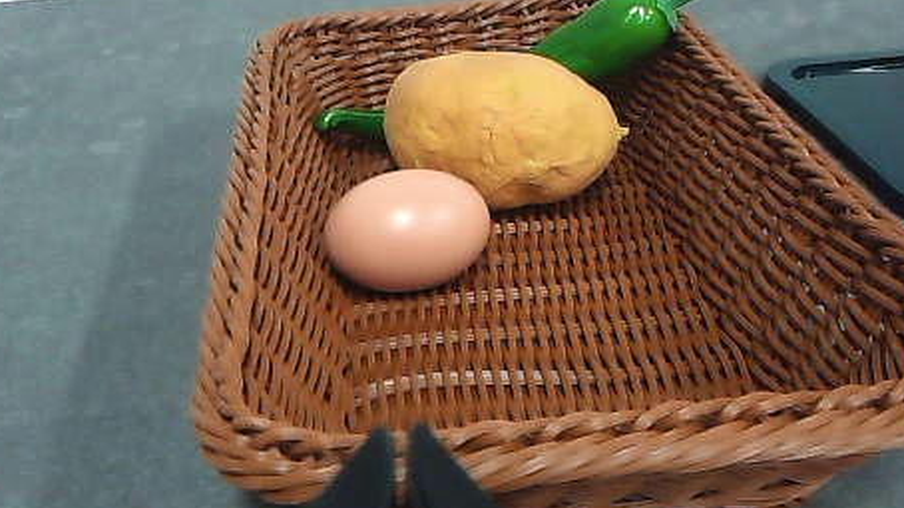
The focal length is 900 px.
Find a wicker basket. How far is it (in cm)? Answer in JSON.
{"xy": [865, 335], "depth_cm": 24.9}
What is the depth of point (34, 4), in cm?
67.5
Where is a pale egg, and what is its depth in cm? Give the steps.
Location: (407, 230)
Opposite edges: (323, 231), (488, 231)
Span in the image = 488 − 323 = 165 px
Actual span ≈ 5.8 cm
Depth = focal length × actual span / span in the image = 900 × 5.8 / 165 = 31.6 cm
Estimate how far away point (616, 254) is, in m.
0.34
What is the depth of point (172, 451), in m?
0.29
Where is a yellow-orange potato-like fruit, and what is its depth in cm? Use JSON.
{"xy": [506, 124], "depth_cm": 33.6}
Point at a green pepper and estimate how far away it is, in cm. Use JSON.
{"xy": [606, 32], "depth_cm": 38.7}
